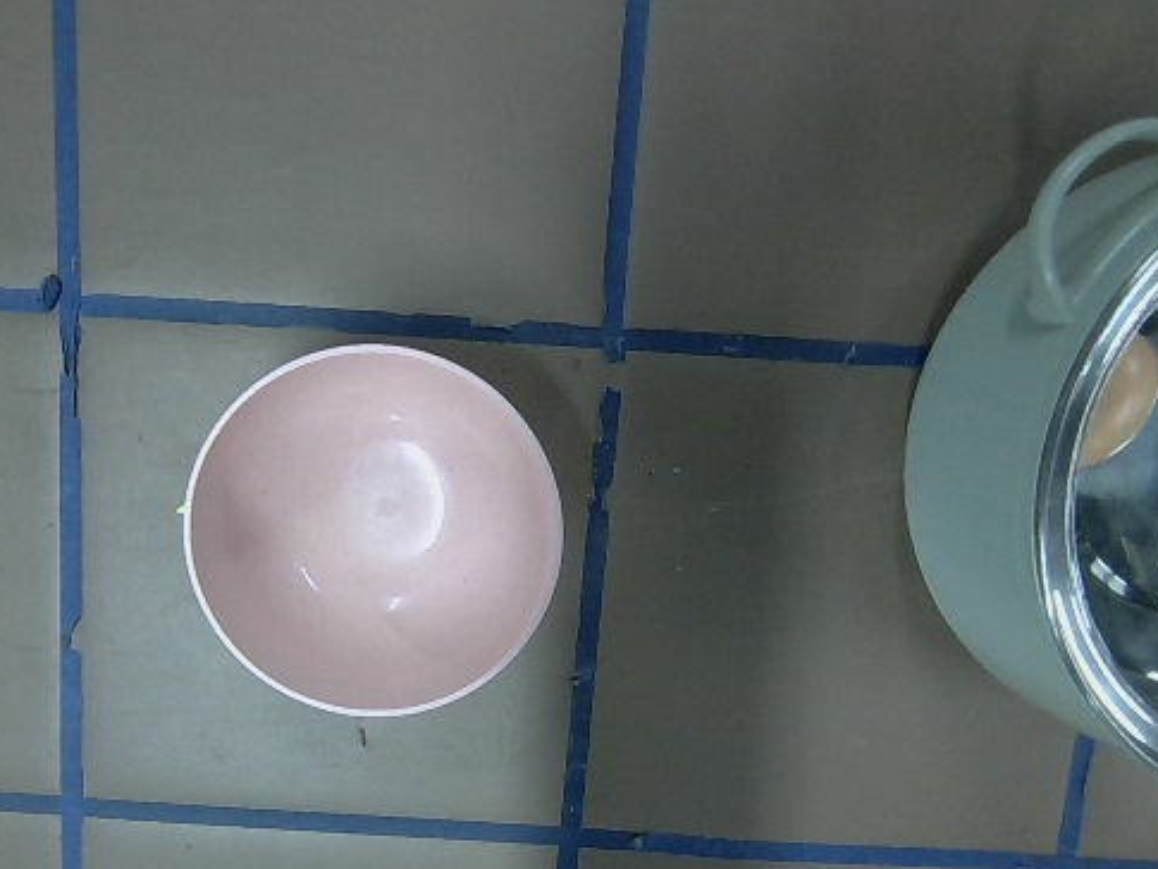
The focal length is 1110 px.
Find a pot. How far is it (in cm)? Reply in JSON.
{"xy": [977, 509], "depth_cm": 40.7}
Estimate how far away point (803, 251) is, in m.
0.479
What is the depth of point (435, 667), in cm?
46.5
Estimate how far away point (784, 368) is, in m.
0.488
